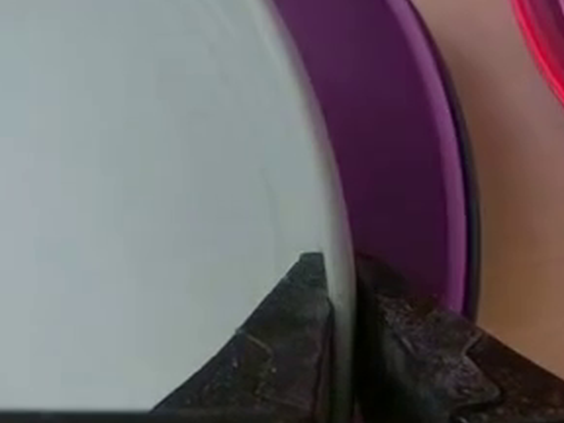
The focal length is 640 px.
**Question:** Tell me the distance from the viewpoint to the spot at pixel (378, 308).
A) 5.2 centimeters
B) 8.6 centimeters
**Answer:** B) 8.6 centimeters

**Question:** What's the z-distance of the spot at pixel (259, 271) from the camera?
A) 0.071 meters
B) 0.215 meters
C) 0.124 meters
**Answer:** C) 0.124 meters

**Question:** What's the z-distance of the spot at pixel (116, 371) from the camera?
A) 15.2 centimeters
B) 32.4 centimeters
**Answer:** A) 15.2 centimeters

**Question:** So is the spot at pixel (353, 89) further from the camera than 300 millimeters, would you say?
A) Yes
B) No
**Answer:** B) No

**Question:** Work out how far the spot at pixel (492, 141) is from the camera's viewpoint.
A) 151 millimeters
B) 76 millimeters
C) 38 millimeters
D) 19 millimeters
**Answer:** A) 151 millimeters

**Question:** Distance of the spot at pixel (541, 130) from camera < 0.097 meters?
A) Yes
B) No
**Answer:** B) No

